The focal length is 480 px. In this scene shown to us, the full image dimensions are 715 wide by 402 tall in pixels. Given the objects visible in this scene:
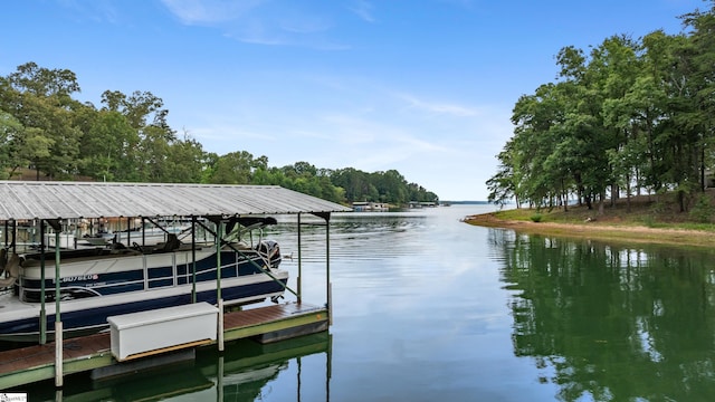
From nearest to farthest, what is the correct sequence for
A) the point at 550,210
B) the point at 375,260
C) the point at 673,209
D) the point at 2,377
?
the point at 2,377 < the point at 375,260 < the point at 673,209 < the point at 550,210

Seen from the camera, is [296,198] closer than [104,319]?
No

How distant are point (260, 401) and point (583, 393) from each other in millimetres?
5576

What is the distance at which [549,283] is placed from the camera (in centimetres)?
1911

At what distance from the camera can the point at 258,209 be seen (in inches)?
410

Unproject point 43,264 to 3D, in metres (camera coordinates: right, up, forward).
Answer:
(-5.74, -1.15, 8.84)

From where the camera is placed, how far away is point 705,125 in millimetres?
35875

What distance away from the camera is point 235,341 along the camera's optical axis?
11328 mm

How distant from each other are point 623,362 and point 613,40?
158 feet

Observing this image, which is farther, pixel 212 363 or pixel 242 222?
pixel 242 222

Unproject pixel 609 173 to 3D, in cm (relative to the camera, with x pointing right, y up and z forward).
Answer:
(2261, 246, 4341)

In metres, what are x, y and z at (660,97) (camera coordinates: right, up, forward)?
(23.71, 8.08, 37.81)

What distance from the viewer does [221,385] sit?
8891 millimetres

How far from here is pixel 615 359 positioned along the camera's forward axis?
10039mm

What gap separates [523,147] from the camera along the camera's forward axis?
164 ft

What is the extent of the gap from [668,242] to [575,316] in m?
23.1

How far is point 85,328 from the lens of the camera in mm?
10055

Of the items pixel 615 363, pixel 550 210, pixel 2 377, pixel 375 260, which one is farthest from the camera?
pixel 550 210

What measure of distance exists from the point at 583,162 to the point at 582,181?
7.21ft

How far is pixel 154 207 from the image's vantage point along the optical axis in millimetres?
9391

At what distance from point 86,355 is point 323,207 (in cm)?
577

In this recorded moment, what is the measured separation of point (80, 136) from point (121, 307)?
67658mm

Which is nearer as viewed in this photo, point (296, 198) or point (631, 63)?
point (296, 198)
